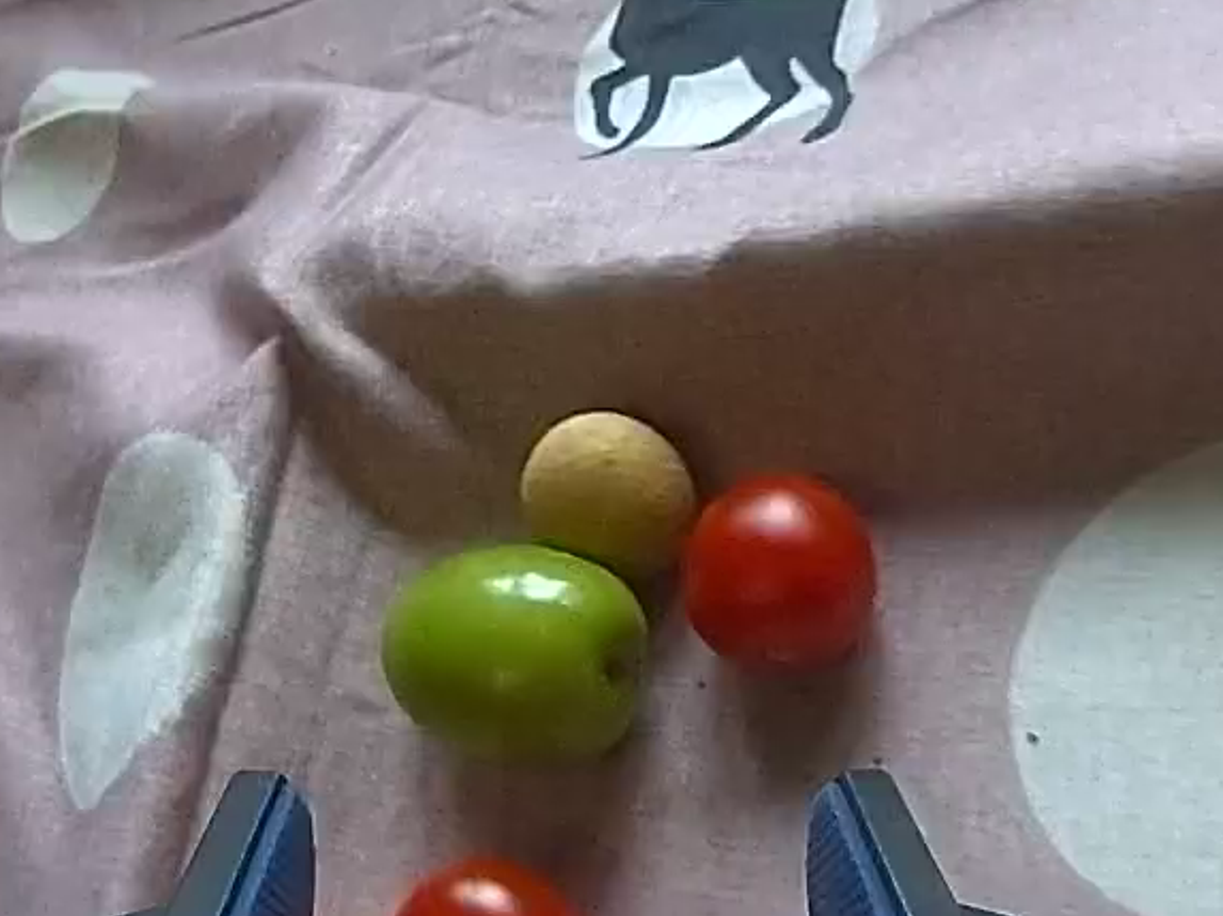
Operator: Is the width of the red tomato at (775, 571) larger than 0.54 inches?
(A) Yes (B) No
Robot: A
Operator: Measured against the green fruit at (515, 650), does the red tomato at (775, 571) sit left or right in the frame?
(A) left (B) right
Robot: B
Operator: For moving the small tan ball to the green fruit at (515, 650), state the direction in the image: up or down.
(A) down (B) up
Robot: A
